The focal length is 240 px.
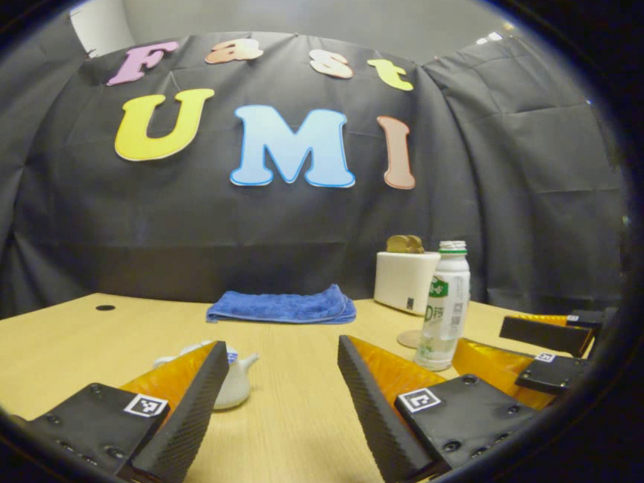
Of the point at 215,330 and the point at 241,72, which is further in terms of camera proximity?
the point at 241,72

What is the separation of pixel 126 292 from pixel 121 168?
462 mm

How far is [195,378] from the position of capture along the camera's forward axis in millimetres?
81

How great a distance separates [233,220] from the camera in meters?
0.628

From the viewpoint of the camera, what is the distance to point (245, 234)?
0.638 meters

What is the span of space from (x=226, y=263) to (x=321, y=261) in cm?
27.7

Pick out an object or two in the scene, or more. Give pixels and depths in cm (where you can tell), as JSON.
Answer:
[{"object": "small white teapot", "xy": [236, 387], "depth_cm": 19.9}, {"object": "wooden table", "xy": [289, 428]}, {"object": "bottle", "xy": [445, 305], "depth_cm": 26.9}, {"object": "folded blue towel", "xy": [281, 307], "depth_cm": 55.1}]

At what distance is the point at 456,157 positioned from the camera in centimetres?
85.0

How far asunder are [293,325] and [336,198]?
17.03 inches

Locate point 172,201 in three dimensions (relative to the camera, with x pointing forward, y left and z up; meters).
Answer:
(0.575, 0.420, 0.133)

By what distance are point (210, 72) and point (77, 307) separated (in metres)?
1.020

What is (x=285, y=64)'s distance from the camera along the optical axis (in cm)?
69.2

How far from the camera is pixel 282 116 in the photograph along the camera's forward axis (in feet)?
2.214

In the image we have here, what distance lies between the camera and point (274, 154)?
0.658 meters

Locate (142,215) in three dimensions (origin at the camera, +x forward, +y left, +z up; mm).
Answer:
(545, 516, 88)

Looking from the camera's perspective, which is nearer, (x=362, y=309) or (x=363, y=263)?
(x=362, y=309)

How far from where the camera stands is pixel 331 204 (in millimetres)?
710

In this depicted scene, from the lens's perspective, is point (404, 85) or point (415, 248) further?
point (404, 85)
